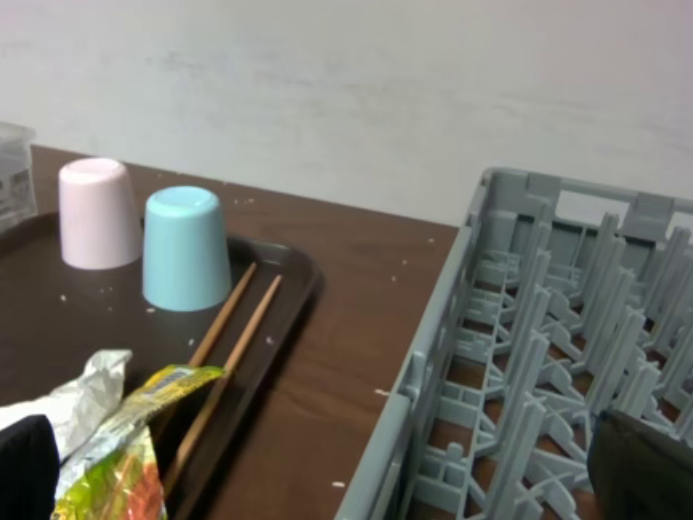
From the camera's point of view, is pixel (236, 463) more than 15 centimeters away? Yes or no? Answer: Yes.
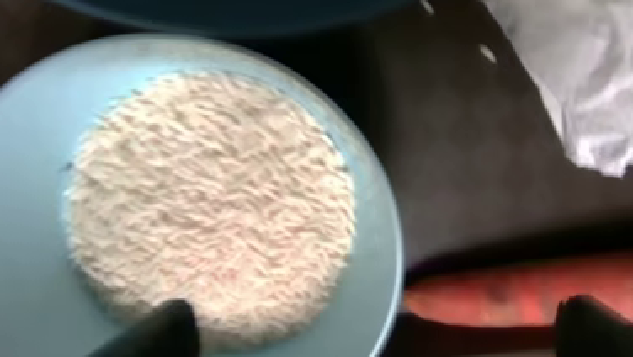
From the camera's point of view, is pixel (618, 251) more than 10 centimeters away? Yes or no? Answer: Yes.
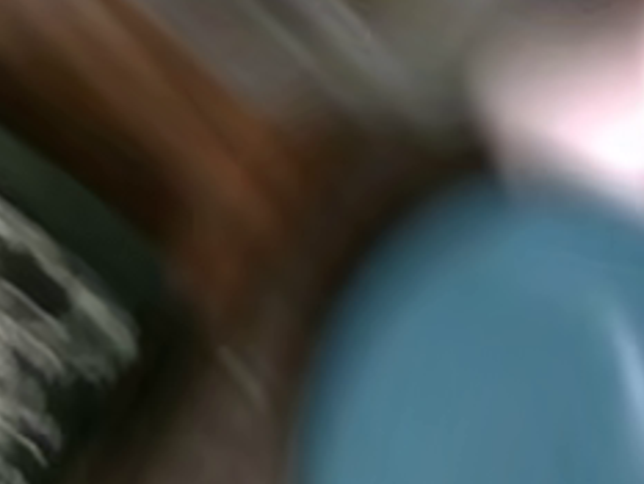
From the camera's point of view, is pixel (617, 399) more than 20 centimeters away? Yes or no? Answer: Yes.
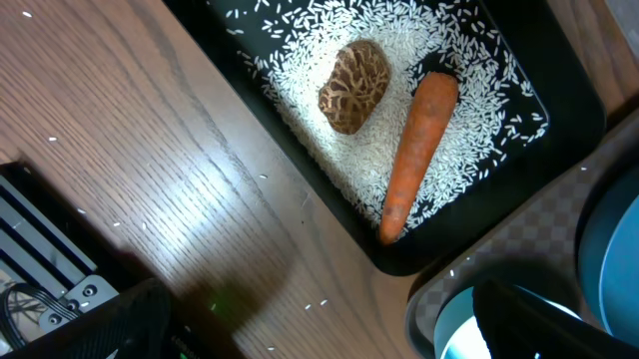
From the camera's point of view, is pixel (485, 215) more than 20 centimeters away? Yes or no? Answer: Yes.
